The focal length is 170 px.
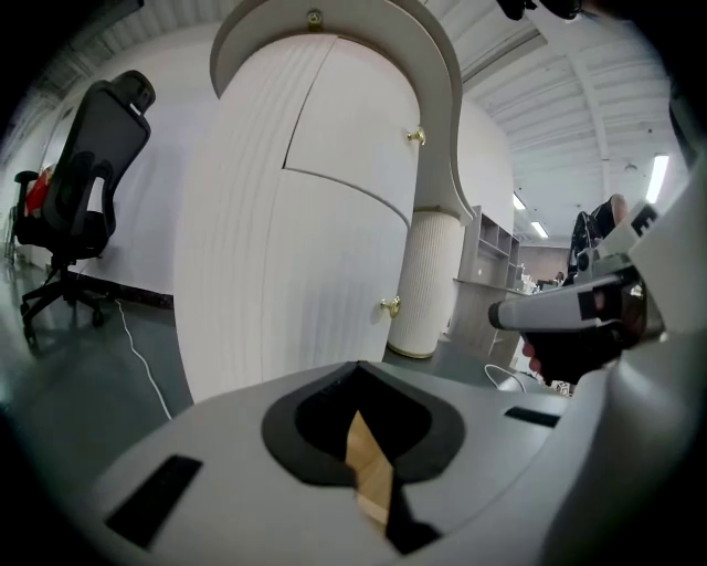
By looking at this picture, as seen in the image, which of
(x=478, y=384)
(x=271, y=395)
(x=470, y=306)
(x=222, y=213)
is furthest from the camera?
(x=470, y=306)

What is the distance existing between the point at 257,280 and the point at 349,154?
0.130 m

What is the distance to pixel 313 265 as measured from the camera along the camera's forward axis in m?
0.130

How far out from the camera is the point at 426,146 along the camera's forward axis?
0.324 meters

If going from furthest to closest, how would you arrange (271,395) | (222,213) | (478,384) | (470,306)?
(470,306) → (478,384) → (222,213) → (271,395)

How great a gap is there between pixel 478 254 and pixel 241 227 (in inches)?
59.89

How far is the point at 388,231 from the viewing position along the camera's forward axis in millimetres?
168

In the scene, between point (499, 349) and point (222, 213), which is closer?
point (222, 213)

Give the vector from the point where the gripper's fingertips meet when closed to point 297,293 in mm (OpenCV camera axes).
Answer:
(-52, -45, 19)

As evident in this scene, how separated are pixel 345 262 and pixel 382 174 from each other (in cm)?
9.7

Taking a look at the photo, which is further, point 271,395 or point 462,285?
point 462,285

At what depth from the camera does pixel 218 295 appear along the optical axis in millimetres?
117

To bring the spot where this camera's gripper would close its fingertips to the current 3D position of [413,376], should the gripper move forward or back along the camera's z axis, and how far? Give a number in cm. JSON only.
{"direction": "back", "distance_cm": 2.6}

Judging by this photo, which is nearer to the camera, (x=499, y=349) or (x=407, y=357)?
(x=407, y=357)

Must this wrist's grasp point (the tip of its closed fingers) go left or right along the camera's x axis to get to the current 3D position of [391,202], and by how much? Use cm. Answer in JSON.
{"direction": "right", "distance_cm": 3.2}

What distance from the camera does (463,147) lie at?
98.4 centimetres

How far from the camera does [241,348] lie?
0.124m

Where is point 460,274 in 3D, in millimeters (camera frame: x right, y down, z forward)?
(789, -61, 1113)

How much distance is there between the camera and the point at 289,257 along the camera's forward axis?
121 mm

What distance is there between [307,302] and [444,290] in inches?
28.78

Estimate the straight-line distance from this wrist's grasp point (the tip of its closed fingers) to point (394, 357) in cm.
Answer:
69.5

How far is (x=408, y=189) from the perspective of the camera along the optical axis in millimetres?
187

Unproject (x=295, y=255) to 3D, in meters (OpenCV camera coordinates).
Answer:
(-0.044, -0.021, 0.123)

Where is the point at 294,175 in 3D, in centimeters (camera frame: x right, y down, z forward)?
(-4.5, -8.2, 11.1)

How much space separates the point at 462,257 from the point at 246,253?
52.95 inches

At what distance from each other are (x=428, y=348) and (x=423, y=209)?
0.659m

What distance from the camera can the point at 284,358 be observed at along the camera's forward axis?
0.440ft
